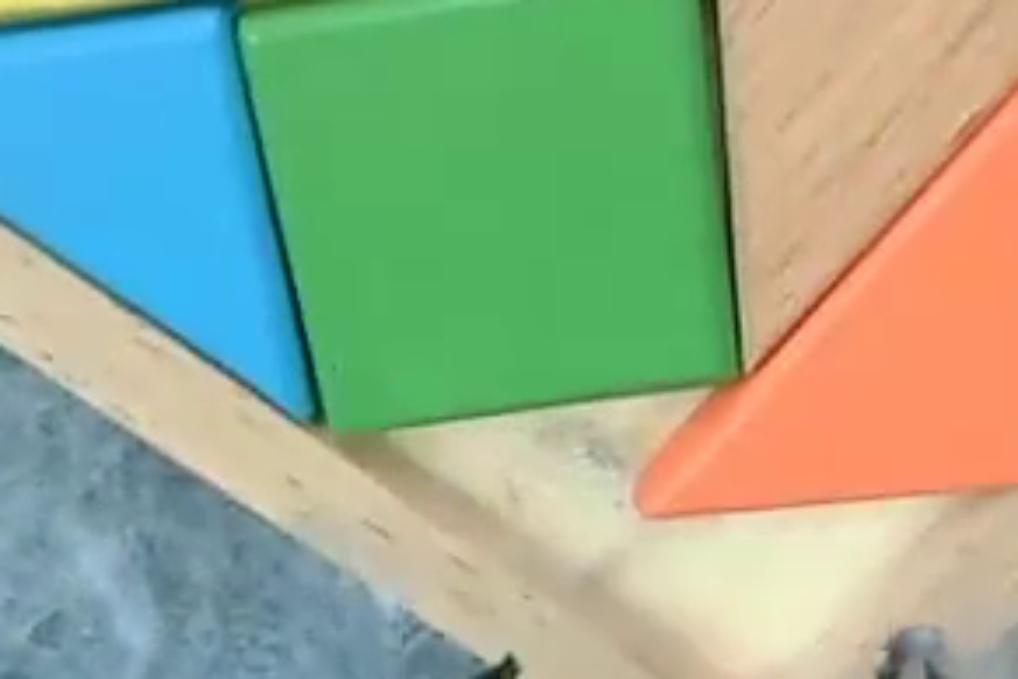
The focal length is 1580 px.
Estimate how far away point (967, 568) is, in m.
0.144
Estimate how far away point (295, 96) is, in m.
0.123
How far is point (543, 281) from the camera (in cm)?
12.9
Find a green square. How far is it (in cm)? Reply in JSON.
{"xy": [491, 148], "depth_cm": 12.4}
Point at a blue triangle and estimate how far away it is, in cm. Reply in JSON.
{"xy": [103, 131], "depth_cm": 12.4}
